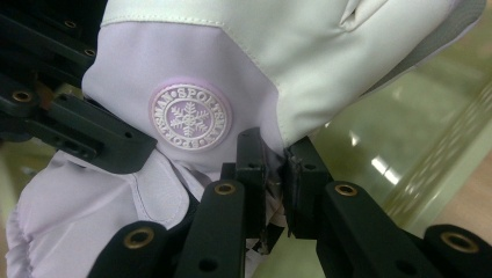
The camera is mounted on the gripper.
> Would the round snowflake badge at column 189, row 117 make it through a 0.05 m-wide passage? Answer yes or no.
Yes.
